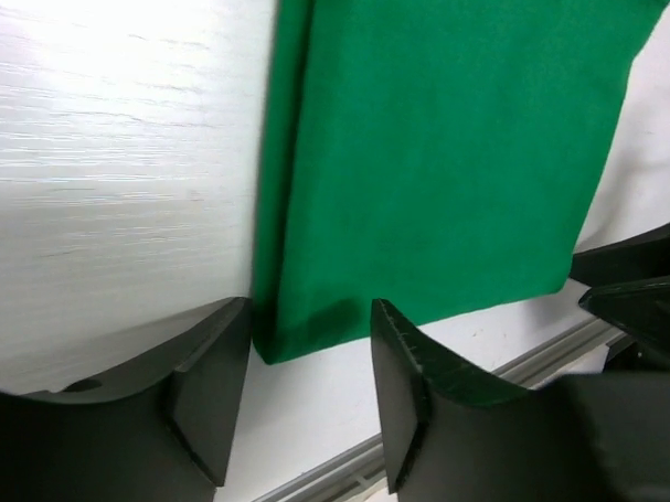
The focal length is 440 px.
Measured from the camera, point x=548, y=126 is 22 centimetres away.
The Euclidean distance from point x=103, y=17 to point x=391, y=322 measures 10 centimetres.
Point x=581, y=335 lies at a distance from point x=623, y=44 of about 23 centimetres.
